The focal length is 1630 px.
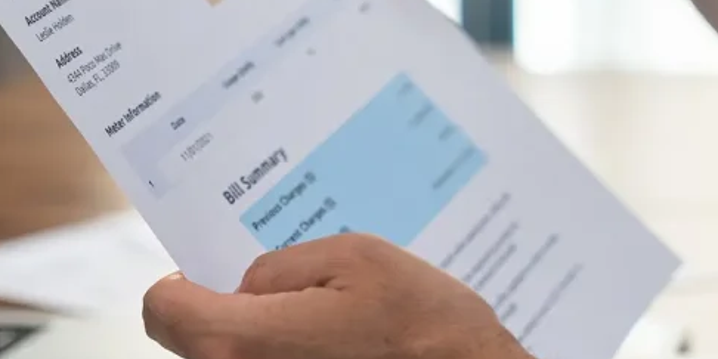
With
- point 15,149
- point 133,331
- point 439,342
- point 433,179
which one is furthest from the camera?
point 15,149

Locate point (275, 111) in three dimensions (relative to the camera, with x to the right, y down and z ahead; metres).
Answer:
(-0.03, -0.03, 0.62)

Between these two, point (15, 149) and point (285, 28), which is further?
point (15, 149)

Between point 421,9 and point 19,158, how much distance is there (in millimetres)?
803

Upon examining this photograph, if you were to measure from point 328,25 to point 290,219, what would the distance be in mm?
94

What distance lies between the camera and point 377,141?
649 millimetres

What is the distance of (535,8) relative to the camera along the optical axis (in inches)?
104

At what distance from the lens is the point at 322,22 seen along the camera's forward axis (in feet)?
2.15

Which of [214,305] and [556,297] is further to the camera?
[556,297]

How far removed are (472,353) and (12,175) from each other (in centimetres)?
89

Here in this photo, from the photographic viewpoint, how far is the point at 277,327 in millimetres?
538

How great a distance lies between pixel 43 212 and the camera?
4.01 feet

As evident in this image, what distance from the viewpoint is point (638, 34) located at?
2580mm

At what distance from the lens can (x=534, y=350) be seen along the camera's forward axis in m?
0.64

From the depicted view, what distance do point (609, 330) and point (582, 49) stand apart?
1957 mm

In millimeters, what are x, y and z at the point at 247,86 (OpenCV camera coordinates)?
(-41, -34, 611)

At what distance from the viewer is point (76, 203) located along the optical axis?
1.25 meters

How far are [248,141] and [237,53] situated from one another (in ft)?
0.12

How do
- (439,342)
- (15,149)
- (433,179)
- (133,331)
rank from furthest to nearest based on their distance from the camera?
(15,149)
(133,331)
(433,179)
(439,342)

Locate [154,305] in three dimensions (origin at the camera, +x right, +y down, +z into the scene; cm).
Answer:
(-7, 4, 56)

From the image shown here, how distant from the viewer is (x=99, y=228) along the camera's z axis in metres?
1.15

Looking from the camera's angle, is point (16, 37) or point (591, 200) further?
point (591, 200)

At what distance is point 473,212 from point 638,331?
25cm
